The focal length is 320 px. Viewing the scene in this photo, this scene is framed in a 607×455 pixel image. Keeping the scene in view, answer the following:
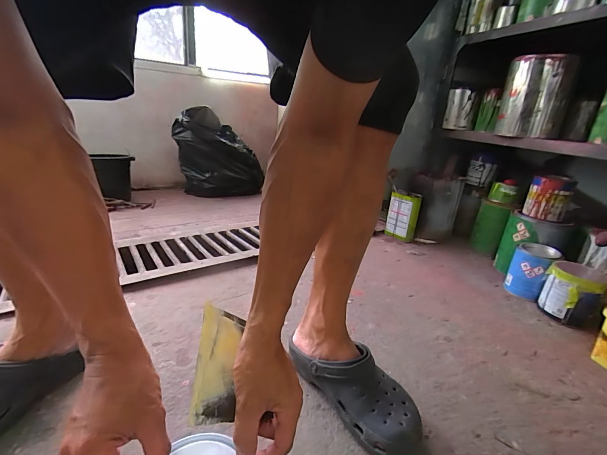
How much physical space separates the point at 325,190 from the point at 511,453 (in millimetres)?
487

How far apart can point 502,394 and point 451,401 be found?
0.339 feet

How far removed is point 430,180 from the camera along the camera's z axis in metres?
1.21

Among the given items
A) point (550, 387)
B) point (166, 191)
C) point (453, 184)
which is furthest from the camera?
point (166, 191)

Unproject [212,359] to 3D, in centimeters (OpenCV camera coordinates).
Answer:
(-10.8, 15.6, 37.2)

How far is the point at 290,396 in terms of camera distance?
1.125ft

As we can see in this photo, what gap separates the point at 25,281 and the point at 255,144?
2052 mm

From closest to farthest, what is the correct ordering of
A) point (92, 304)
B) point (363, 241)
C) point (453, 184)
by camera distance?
point (92, 304), point (363, 241), point (453, 184)

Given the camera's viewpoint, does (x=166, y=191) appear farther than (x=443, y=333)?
Yes

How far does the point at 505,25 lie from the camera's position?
108.0cm

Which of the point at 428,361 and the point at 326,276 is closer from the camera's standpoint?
the point at 326,276

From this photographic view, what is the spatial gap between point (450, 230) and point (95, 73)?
4.134ft

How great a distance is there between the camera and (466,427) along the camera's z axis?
0.50 metres

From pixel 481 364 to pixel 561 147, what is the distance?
2.349 ft

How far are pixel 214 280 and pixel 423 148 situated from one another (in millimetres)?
998

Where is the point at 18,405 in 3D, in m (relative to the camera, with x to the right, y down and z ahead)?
(-0.417, 0.260, 0.461)

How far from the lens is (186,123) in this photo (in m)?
1.70

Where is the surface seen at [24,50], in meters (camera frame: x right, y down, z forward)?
(-0.209, -0.132, 0.236)

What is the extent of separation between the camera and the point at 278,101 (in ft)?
1.94

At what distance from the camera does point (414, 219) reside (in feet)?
3.99

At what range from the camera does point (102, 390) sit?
293mm

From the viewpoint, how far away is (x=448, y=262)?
107.7cm

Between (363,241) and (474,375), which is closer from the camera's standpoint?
(363,241)
